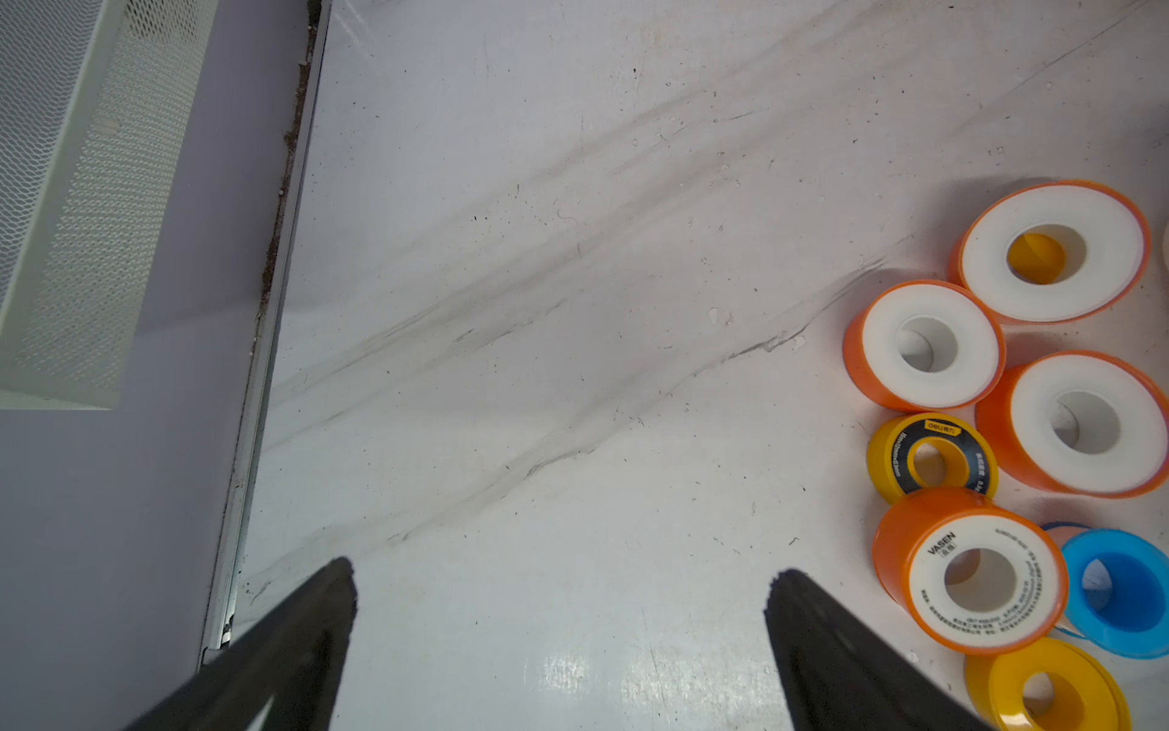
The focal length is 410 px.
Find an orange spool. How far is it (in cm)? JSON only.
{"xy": [968, 565], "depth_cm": 22.0}
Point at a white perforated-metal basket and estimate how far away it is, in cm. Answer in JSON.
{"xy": [99, 64], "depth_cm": 16.0}
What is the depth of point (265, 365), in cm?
35.6
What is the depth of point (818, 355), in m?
0.265
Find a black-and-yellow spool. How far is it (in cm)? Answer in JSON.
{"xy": [944, 432], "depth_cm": 23.1}
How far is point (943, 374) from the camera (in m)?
0.232
